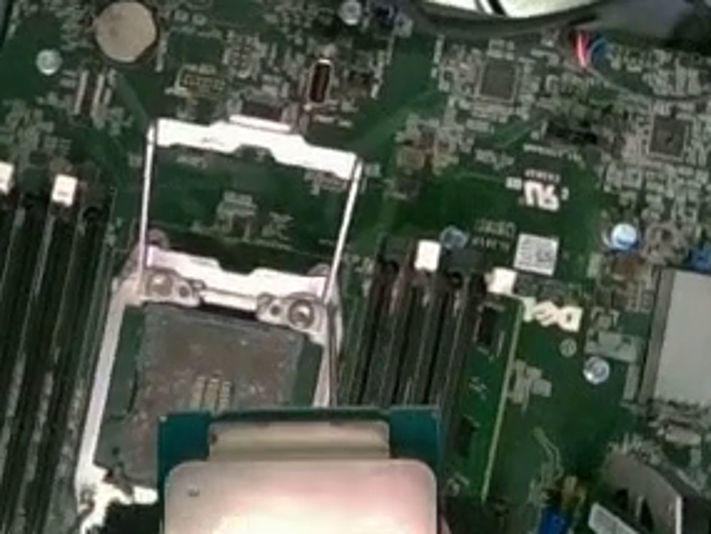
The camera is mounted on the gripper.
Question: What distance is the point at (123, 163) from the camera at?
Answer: 31.7 centimeters

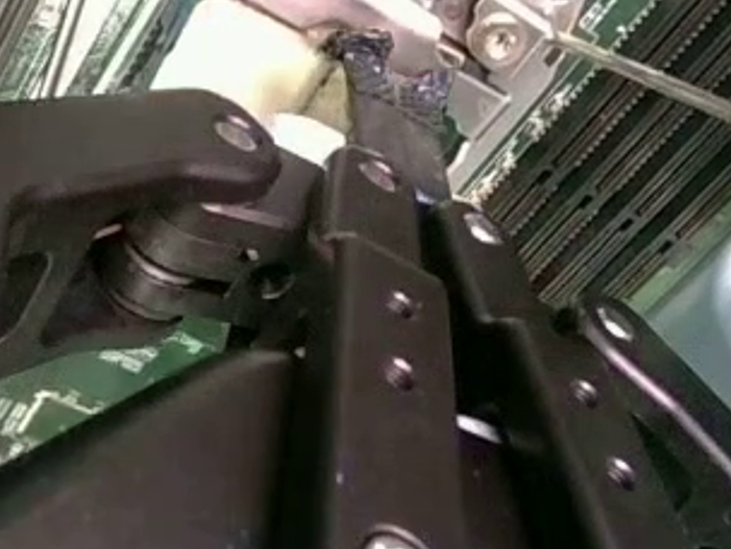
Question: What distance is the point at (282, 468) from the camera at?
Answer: 7.6 centimeters

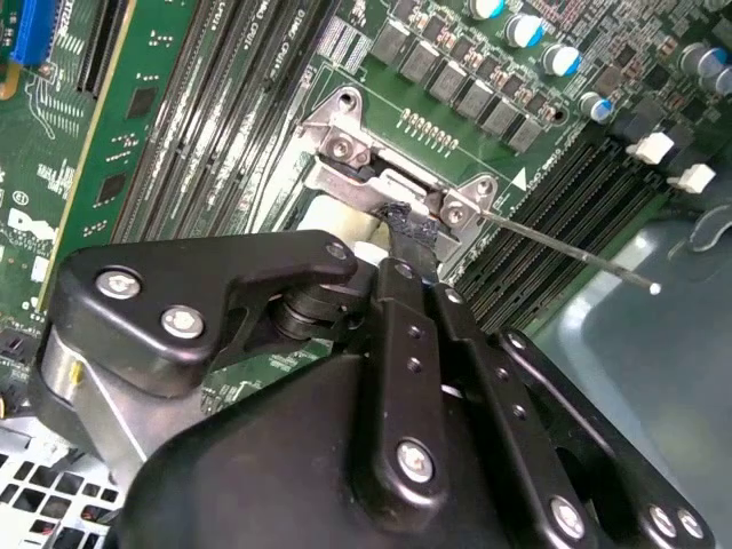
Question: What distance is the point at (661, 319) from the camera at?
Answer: 15.3 centimeters

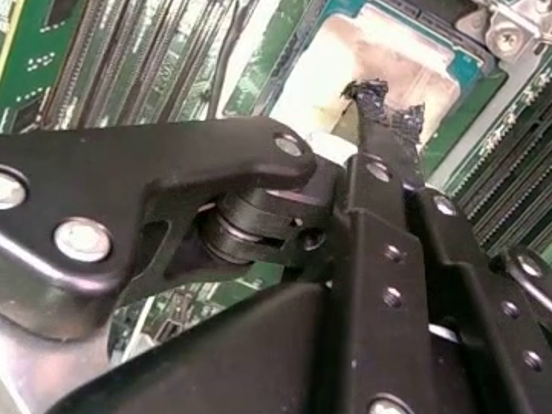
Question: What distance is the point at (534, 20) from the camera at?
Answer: 15.3 centimeters

